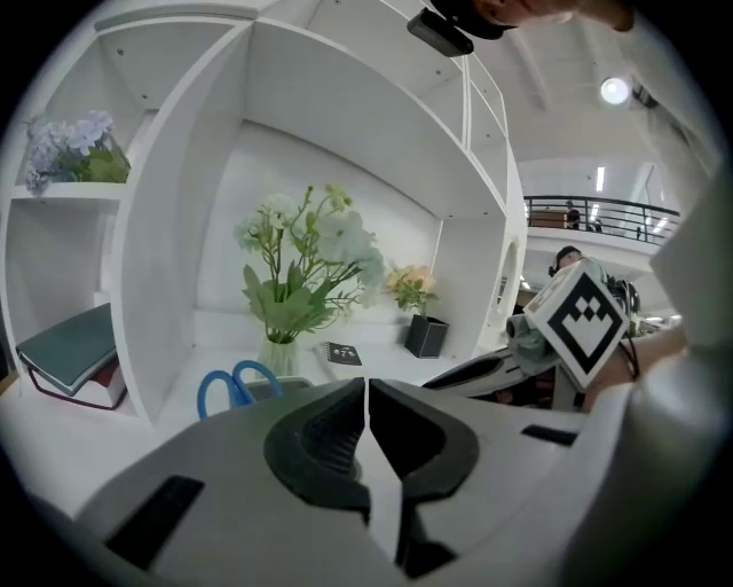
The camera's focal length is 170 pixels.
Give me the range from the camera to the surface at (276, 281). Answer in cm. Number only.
17.0
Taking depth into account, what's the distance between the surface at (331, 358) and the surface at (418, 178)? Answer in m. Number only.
0.494
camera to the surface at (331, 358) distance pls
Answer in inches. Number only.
14.4
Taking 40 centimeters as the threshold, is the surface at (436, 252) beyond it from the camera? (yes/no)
yes
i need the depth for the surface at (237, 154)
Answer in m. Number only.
0.254
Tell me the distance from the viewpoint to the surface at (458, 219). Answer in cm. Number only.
55.7
